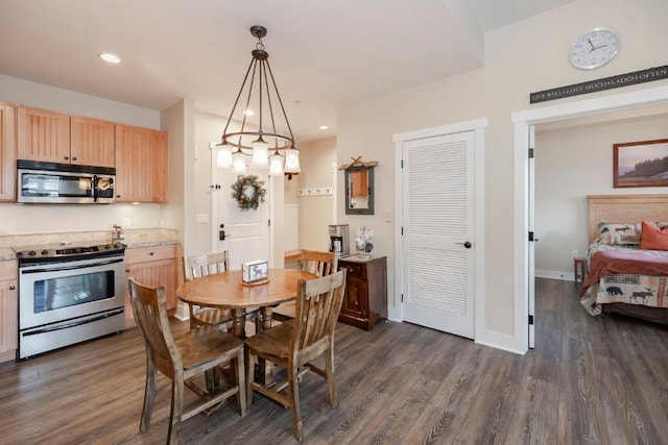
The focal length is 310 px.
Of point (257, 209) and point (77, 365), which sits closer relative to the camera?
point (77, 365)

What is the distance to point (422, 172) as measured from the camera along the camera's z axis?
3355mm

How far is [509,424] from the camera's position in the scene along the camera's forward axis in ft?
6.25

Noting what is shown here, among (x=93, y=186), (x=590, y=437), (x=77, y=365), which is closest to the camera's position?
(x=590, y=437)

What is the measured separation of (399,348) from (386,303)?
29.5 inches

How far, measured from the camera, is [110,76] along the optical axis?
10.1 ft

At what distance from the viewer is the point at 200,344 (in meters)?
1.95

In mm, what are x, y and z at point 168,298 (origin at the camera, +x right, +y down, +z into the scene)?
(-2029, 934, 3809)

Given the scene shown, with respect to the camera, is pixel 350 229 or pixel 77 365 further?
pixel 350 229

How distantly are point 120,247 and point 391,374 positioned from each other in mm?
3021

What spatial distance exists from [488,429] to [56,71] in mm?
4637

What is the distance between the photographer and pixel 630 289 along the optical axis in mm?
3455

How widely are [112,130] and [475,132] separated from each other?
395 centimetres

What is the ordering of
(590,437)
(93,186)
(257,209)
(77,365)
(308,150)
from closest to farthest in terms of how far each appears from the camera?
(590,437), (77,365), (93,186), (257,209), (308,150)

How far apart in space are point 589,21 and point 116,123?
4.68 meters

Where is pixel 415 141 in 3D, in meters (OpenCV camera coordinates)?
(0.89, -0.89, 3.39)

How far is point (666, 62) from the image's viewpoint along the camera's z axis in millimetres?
2170

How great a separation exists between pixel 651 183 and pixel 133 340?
7.31 metres

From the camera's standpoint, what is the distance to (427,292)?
3404 millimetres

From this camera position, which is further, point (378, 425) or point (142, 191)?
point (142, 191)

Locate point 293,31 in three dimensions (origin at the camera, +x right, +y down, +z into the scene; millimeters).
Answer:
(-300, -1428, 2322)

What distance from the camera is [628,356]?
2715mm

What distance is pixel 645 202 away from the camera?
477 centimetres
